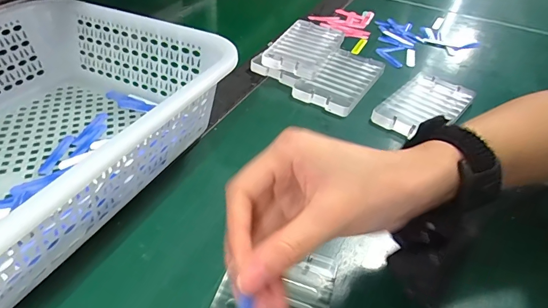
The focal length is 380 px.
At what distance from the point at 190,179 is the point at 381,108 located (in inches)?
8.28

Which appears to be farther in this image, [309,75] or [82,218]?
[309,75]

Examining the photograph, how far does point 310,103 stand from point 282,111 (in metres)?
0.03

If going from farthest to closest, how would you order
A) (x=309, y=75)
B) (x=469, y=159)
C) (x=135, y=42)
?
(x=309, y=75) > (x=135, y=42) > (x=469, y=159)

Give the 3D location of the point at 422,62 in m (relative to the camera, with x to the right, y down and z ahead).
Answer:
(0.189, -0.117, 0.496)

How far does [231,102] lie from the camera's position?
412mm

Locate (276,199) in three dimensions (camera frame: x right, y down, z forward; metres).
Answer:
(0.001, 0.024, 0.208)

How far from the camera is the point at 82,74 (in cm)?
42.7

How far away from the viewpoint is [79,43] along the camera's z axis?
41.5 centimetres

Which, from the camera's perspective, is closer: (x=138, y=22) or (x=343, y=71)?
(x=138, y=22)

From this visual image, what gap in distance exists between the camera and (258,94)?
432 millimetres

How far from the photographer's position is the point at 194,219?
293 mm

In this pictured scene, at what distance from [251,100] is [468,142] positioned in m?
0.25

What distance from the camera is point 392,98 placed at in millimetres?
424

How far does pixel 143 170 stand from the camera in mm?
287

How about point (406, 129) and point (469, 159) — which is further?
point (406, 129)

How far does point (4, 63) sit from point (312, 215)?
1.237 ft

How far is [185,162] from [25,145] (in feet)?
0.49

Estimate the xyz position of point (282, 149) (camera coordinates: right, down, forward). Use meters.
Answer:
(0.004, -0.002, 0.190)

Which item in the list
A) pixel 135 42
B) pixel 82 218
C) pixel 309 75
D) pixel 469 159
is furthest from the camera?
pixel 309 75

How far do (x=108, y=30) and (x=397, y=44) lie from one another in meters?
0.37

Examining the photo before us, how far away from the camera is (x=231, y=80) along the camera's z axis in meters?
0.44

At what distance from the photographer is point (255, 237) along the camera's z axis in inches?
8.04
